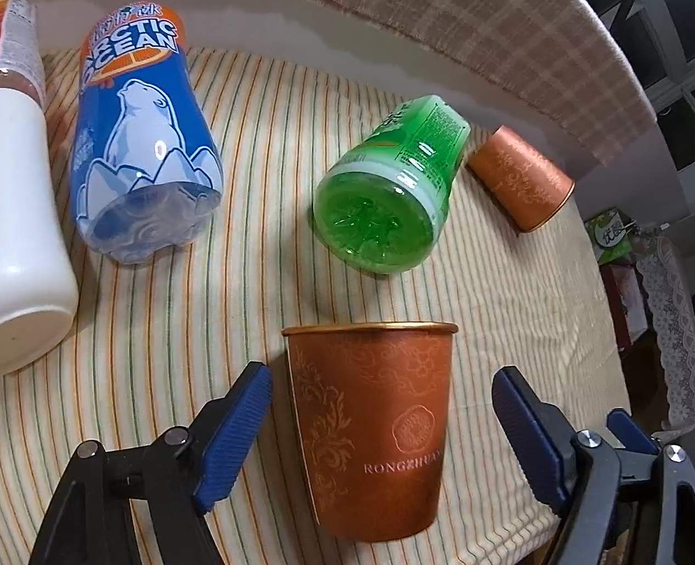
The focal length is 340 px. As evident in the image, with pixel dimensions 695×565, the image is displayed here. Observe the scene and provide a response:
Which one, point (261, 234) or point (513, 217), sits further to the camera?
point (513, 217)

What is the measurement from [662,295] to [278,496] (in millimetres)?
1243

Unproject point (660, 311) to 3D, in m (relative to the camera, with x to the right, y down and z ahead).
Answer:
(1.034, 0.099, 0.763)

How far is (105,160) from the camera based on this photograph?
8.9 centimetres

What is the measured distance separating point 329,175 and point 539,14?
0.24 m

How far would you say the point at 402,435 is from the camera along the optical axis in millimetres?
105

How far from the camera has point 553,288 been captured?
11.56 inches

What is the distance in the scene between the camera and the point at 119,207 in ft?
0.31

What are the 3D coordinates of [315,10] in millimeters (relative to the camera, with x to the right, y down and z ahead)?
(-29, -198, 188)

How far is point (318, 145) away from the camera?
0.21 metres

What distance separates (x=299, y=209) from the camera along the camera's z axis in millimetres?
191

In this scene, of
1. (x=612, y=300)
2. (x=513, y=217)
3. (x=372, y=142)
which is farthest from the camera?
(x=612, y=300)

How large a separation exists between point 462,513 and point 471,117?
1.216ft

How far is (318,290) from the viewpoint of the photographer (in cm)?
18.0

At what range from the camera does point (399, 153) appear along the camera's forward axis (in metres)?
0.15

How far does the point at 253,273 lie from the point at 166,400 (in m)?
0.07

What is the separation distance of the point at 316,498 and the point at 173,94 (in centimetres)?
17.0

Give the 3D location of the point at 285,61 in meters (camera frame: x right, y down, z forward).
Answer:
(-0.054, -0.177, 0.229)

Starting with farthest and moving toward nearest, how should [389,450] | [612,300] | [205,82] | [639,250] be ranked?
[639,250] > [612,300] > [205,82] > [389,450]

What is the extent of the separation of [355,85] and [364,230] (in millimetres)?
171

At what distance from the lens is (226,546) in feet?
0.37

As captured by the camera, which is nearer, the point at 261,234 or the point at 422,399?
the point at 422,399

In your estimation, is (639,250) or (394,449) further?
(639,250)
